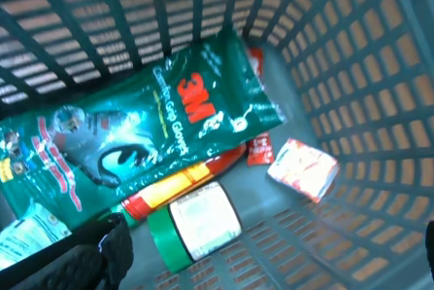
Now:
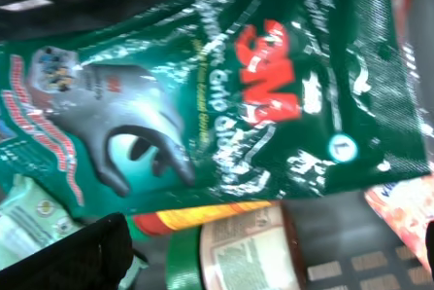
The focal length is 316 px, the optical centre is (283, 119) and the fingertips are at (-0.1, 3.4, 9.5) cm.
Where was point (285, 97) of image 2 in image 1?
[207, 106]
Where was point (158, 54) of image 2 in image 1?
[132, 102]
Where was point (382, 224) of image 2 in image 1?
[284, 190]
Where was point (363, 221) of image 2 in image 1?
[273, 193]
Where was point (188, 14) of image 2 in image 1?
[149, 78]
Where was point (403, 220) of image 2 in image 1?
[289, 174]
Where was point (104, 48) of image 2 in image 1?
[98, 104]
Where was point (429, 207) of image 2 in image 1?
[301, 162]
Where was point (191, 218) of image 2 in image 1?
[162, 193]
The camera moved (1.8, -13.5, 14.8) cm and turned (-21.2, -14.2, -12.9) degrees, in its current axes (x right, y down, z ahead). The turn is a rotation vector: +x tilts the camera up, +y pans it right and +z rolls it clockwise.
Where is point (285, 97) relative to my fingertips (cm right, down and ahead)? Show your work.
In image 1: (207, 106)
Lens distortion: small
Corrected for the turn = (207, 106) rotated by (21.2, 14.2, 12.9) degrees = (303, -26)
Parallax in y = -26 − 97 = -123 px
Pixels from centre = -26 − 119 = -145 px
Depth = (focal length × move down − pixels from centre × move ahead) / parallax = (316 × (-13.5) − (-145) × 14.8) / (-123) = (-4266 − (-2146)) / (-123) = -2120 / (-123) = 17.2 cm
Right of the camera = (x − centre x) × depth / focal length = (285 − 283) × 17.2 / 316 = 0.1 cm
Down from the camera = (y − centre y) × depth / focal length = (97 − 119) × 17.2 / 316 = -1.2 cm
From the fingertips = (right, down, depth) − fingertips = (0.1, -1.2, 17.2) − (-0.1, 3.4, 9.5) = (0.2, -4.6, 7.7) cm
If I closed now, would that point be between the fingertips? no
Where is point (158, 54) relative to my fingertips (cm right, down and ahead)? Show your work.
In image 1: (132, 102)
Lens distortion: small
Corrected for the turn = (132, 102) rotated by (21.2, 14.2, 12.9) degrees = (230, -43)
Parallax in y = -43 − 54 = -97 px
Pixels from centre = -43 − 119 = -162 px
Depth = (focal length × move down − pixels from centre × move ahead) / parallax = (316 × (-13.5) − (-162) × 14.8) / (-97) = (-4266 − (-2397.6)) / (-97) = -1868.4 / (-97) = 19.3 cm
Right of the camera = (x − centre x) × depth / focal length = (158 − 283) × 19.3 / 316 = -7.6 cm
Down from the camera = (y − centre y) × depth / focal length = (54 − 119) × 19.3 / 316 = -4.0 cm
From the fingertips = (right, down, depth) − fingertips = (-7.6, -4.0, 19.3) − (-0.1, 3.4, 9.5) = (-7.5, -7.4, 9.8) cm
If I closed now, would that point be between the fingertips? no
